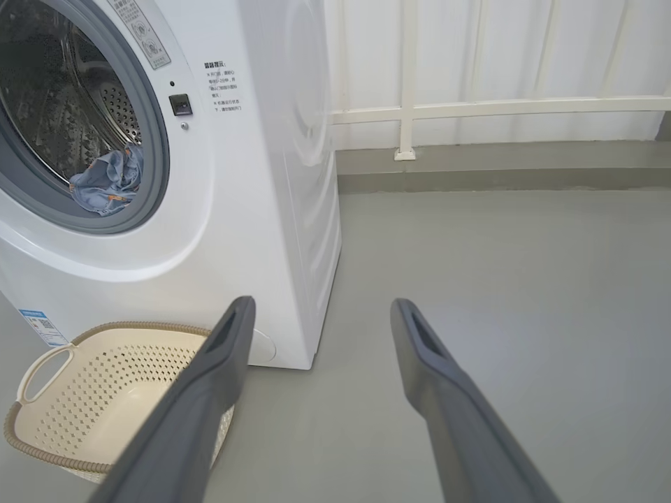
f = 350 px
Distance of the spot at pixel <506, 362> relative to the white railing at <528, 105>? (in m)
0.772 meters
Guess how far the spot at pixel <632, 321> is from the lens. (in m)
0.610 meters
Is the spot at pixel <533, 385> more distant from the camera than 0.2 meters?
yep
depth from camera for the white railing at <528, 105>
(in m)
0.984 meters
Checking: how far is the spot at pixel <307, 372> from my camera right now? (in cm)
57.7 centimeters
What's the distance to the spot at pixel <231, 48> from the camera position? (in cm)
30.4 centimeters
